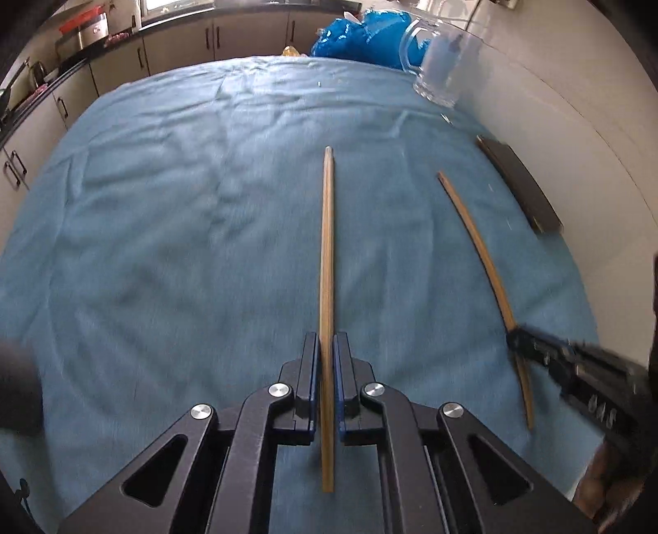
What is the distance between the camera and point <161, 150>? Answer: Maybe 0.177 m.
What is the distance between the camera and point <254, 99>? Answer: Maybe 0.231 m.
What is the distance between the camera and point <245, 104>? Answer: Maybe 0.224 m.
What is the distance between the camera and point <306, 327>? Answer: Maybe 0.133 m.
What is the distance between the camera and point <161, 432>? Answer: Maybe 0.092 m.
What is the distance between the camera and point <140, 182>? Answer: Maybe 0.158 m.
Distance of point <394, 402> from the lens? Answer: Close to 0.067 m.
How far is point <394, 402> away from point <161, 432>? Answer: Looks like 0.119 m.
